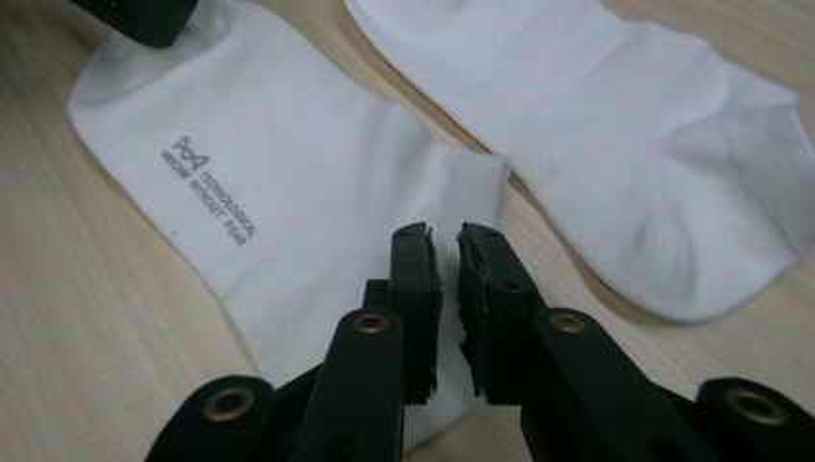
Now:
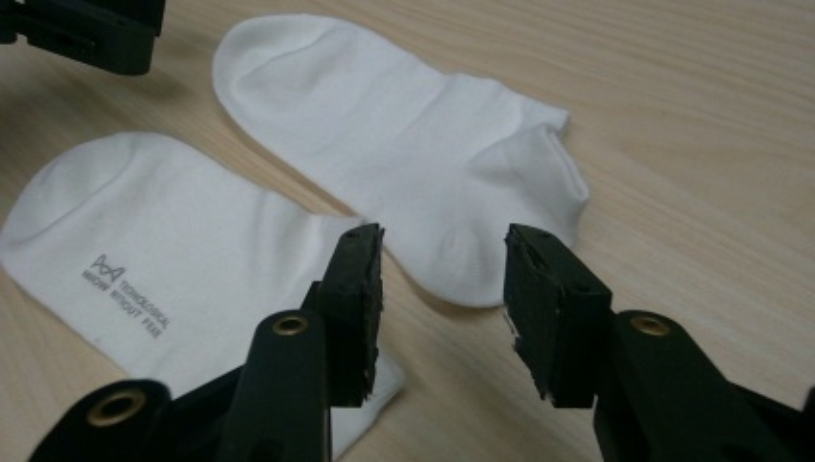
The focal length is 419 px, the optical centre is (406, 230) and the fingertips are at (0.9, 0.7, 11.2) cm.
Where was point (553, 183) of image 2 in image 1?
[797, 184]
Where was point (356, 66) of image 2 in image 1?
out of view
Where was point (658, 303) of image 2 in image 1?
out of view
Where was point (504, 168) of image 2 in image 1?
[719, 154]
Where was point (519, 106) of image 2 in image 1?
[727, 78]
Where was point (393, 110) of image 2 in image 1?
[561, 54]
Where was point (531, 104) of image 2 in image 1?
[745, 78]
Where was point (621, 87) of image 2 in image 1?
out of view
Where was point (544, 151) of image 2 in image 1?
[792, 141]
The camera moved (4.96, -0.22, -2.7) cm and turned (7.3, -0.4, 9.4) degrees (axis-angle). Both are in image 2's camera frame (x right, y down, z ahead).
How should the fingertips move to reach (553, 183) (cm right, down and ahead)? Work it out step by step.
Match in image 1: (797, 184)
Lens distortion: small
With the camera's turn undone = (797, 184) rotated by (-7.3, 0.4, -9.4) degrees = (788, 174)
Disparity in x = 788 − 553 = 235 px
Pixels from centre = 788 − 406 = 382 px
Depth = (focal length × move right − pixels from centre × move ahead) / disparity = (419 × 4.96 − 382 × (-2.7)) / 235 = (2078.24 − (-1031.4)) / 235 = 3109.64 / 235 = 13.2 cm
Right of the camera = (x − centre x) × depth / focal length = (553 − 406) × 13.2 / 419 = 4.6 cm
Down from the camera = (y − centre y) × depth / focal length = (183 − 230) × 13.2 / 419 = -1.5 cm
From the fingertips = (right, down, depth) − fingertips = (4.6, -1.5, 13.2) − (0.9, 0.7, 11.2) = (3.7, -2.2, 2.0) cm
If I closed now, would that point be between the fingertips? no
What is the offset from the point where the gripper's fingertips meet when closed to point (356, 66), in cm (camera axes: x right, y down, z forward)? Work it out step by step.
Match in image 1: out of view, so can't triangulate
Depth ≈ 20.4 cm
Right of the camera = (x − centre x) × depth / focal length = (356 − 406) × 20.4 / 419 = -2.4 cm
Down from the camera = (y − centre y) × depth / focal length = (66 − 230) × 20.4 / 419 = -8.0 cm
From the fingertips = (right, down, depth) − fingertips = (-2.4, -8.0, 20.4) − (0.9, 0.7, 11.2) = (-3.3, -8.7, 9.2) cm
If I closed now, would that point be between the fingertips? no
